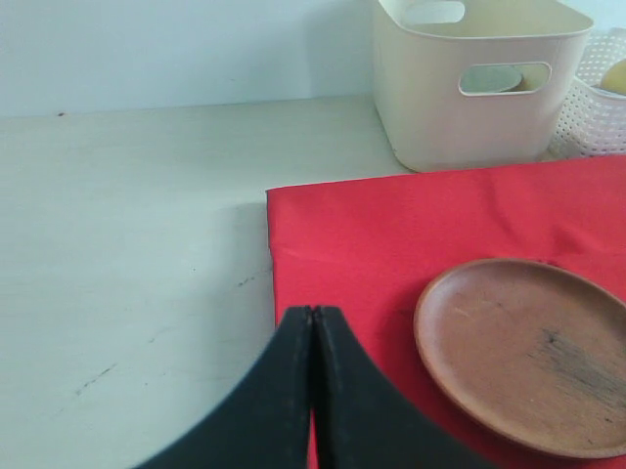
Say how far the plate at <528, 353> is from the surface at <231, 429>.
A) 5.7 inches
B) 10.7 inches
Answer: B
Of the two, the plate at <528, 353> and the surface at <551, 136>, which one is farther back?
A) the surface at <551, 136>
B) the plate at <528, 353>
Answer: A
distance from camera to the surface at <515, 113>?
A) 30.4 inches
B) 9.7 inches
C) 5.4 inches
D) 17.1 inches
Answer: D
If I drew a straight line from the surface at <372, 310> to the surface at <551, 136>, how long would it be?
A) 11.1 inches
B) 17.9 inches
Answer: A
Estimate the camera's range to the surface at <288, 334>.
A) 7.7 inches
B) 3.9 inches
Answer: B
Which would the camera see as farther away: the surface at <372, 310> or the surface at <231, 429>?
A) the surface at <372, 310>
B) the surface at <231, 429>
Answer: A
